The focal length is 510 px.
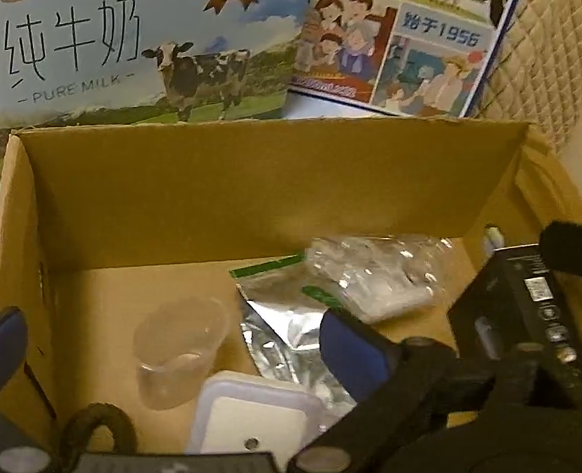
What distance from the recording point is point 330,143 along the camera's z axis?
0.937ft

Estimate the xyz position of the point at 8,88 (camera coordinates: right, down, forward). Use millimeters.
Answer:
(-173, -92, 273)

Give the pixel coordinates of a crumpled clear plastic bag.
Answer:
(378, 276)

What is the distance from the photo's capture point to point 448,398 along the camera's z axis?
0.308 feet

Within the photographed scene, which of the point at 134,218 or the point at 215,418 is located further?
the point at 134,218

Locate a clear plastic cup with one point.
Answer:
(179, 358)

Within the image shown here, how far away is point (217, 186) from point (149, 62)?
0.359 feet

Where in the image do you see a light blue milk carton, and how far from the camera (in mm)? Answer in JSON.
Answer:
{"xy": [120, 29], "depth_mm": 291}

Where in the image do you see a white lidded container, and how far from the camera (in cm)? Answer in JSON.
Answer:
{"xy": [251, 420], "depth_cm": 24.6}

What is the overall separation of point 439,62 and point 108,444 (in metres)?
0.413

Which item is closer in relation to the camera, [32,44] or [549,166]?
[32,44]

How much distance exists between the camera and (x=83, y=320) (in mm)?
301

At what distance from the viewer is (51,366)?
10.30 inches

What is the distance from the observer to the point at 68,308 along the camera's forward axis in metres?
0.302

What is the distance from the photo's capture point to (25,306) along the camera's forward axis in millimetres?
213

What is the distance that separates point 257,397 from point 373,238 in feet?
0.460

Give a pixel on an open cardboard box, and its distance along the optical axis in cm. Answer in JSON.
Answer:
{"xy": [258, 180], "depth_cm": 29.4}

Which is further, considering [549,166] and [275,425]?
[549,166]

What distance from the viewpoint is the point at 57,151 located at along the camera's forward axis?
0.770 feet

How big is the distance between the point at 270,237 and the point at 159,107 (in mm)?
128

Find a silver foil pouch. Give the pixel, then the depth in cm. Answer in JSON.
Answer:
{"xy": [282, 338], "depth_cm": 28.7}

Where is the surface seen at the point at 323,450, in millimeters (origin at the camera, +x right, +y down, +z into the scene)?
(6, 30, 68)

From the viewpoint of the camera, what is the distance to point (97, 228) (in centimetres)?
29.1
